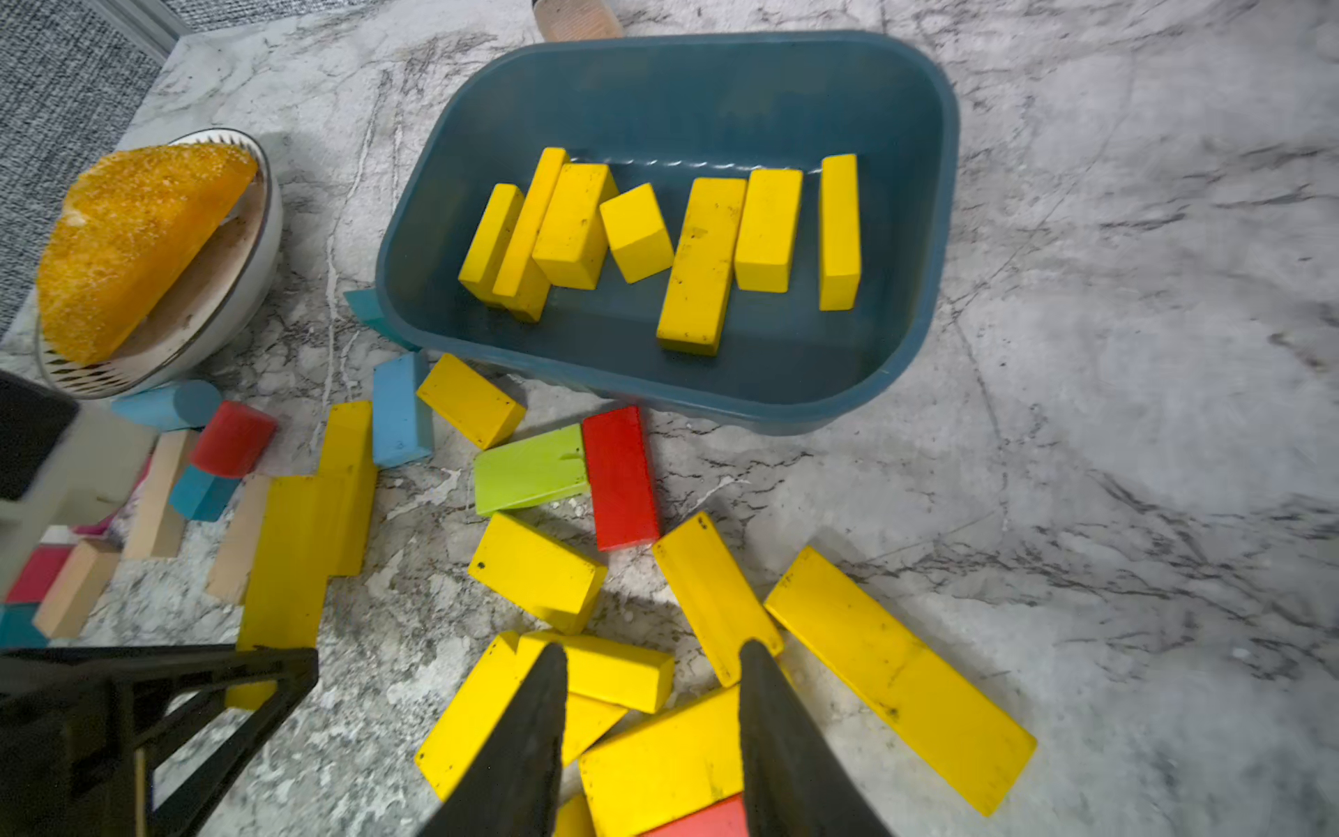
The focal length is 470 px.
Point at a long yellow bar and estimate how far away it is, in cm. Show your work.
Pixel: (946, 719)
Edges: (873, 709), (927, 647)
Apparent size = √((927 − 873)² + (709 − 647)²) = 82 px
True size ≈ 2.9 cm
Depth = focal length × true size ÷ apparent size = 470 × 2.9 ÷ 82 = 16.6 cm
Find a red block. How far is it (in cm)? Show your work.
Pixel: (621, 478)
Edges: (589, 482), (652, 474)
Apparent size = √((652 − 589)² + (482 − 474)²) = 64 px
True size ≈ 3.1 cm
Depth = focal length × true size ÷ apparent size = 470 × 3.1 ÷ 64 = 22.8 cm
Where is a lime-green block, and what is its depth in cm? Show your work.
Pixel: (532, 472)
Edges: (521, 440), (537, 504)
Apparent size = √((537 − 521)² + (504 − 440)²) = 66 px
True size ≈ 3.2 cm
Depth = focal length × true size ÷ apparent size = 470 × 3.2 ÷ 66 = 22.8 cm
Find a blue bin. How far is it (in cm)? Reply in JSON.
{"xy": [704, 106], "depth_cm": 24.2}
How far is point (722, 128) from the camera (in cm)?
25.0
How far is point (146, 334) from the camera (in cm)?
35.5
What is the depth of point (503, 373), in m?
0.270
